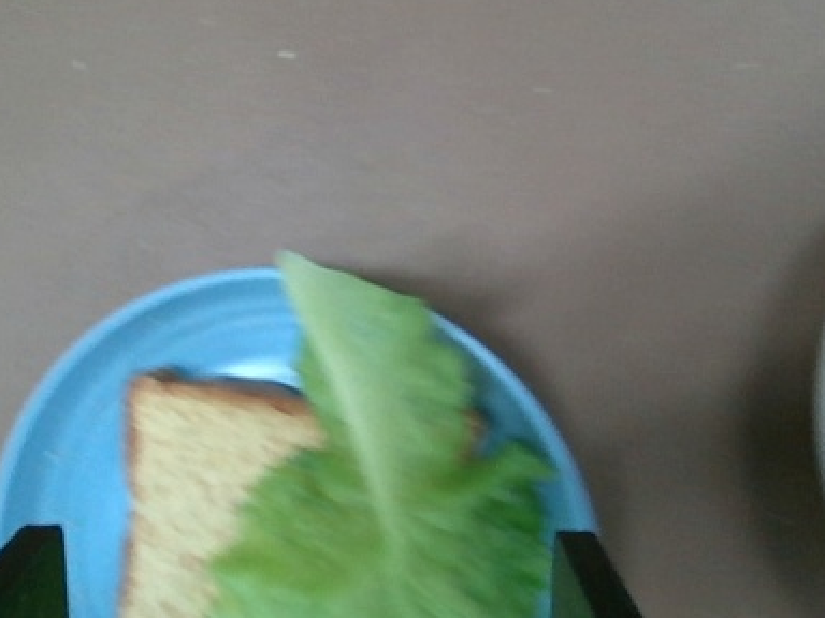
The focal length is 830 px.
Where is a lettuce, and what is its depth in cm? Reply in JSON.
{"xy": [383, 576], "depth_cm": 23.4}
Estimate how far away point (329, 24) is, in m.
0.28
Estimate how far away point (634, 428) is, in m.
0.26
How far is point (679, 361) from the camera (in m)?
0.26
